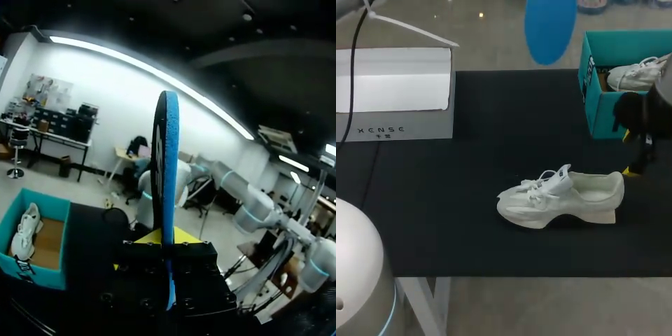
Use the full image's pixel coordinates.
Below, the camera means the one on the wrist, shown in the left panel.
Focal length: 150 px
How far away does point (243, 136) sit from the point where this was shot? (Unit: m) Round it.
4.4 m
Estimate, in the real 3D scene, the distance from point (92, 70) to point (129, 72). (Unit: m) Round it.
0.8 m
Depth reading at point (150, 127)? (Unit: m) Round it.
3.1 m
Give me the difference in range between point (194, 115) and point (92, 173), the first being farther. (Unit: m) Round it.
0.5 m
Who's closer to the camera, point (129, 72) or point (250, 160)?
point (129, 72)
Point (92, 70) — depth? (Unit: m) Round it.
2.1 m
